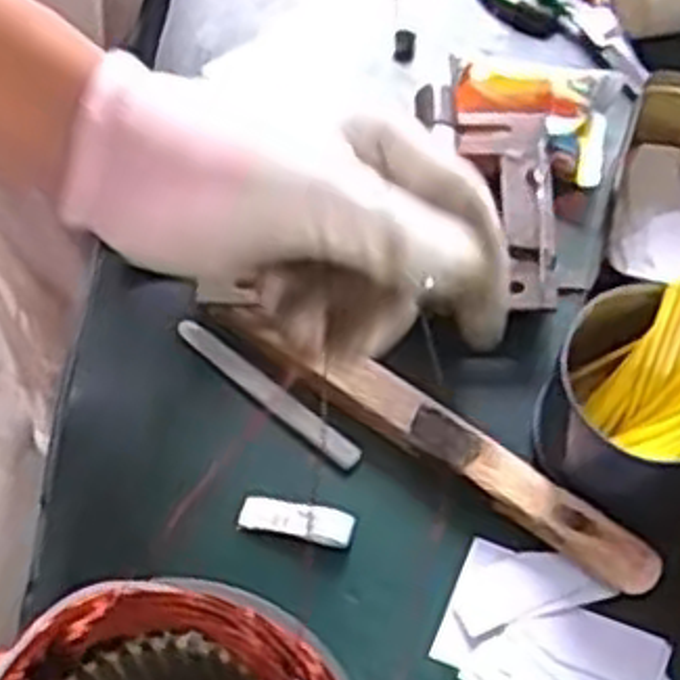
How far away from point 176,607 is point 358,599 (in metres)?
0.199

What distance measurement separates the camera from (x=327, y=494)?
649 millimetres

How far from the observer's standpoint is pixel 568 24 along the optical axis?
826 mm

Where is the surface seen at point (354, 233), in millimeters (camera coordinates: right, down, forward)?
(4, -34, 401)

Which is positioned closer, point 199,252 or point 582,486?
point 199,252

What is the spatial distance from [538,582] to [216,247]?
1.003ft

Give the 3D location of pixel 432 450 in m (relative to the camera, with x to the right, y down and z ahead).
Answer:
(0.049, 0.060, 0.650)

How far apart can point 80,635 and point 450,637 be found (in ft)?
0.766

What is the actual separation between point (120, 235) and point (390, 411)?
0.889 feet

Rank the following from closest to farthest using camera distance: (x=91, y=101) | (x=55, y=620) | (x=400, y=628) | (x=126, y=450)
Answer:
(x=91, y=101) → (x=55, y=620) → (x=400, y=628) → (x=126, y=450)

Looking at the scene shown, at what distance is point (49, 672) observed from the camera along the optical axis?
0.444 metres

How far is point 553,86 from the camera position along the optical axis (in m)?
0.754

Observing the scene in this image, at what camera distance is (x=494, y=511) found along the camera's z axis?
0.648 m

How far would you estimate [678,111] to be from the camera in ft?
2.422

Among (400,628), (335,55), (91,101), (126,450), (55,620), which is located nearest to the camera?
(91,101)

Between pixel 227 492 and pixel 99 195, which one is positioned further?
pixel 227 492

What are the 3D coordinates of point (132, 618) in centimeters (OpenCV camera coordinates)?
(-7.7, 10.4, 44.3)

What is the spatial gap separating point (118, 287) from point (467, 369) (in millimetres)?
209

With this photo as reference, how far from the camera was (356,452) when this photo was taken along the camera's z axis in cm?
66.6

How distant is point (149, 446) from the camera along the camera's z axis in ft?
2.215

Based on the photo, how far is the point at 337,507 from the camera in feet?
2.103

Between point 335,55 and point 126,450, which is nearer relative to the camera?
point 126,450

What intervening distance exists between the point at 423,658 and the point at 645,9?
1.414ft
